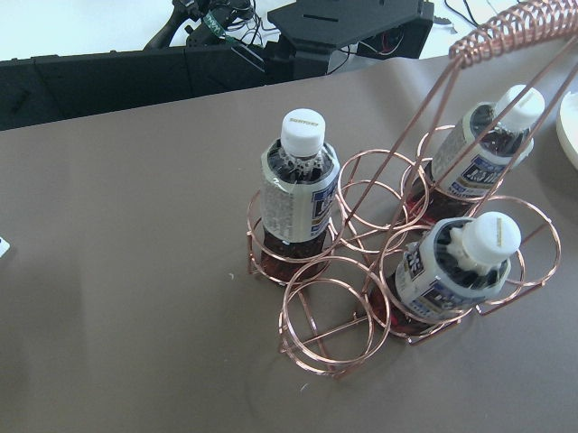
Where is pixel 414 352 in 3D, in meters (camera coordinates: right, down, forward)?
(0.130, 0.139, 0.436)

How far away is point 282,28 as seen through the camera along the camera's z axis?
61.9 cm

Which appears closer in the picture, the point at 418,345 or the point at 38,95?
the point at 418,345

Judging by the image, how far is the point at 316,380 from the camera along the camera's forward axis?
0.421 meters

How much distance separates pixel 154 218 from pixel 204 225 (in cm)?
5.8

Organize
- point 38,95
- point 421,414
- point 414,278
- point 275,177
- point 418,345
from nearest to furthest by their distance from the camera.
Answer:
point 275,177 < point 414,278 < point 421,414 < point 418,345 < point 38,95

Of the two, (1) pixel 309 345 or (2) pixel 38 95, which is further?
(2) pixel 38 95

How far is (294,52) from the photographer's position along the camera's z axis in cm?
63.3

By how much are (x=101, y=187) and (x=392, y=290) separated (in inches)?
13.76

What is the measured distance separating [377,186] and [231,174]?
178 mm

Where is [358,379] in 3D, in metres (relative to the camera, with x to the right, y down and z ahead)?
(0.070, 0.162, 0.423)

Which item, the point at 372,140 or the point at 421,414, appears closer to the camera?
the point at 421,414

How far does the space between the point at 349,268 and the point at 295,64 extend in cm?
32.4

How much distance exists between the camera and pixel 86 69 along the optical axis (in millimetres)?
562

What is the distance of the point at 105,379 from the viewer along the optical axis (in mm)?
412

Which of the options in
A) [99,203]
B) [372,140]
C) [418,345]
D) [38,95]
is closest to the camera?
[418,345]

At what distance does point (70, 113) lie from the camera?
614mm

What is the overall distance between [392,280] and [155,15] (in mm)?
646

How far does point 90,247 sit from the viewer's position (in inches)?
18.31

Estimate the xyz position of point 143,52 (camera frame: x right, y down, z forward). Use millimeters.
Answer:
(-199, -227, 571)

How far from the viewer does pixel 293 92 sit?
0.564 meters

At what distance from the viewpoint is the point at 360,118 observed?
0.552 meters

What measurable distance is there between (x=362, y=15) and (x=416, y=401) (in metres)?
0.538
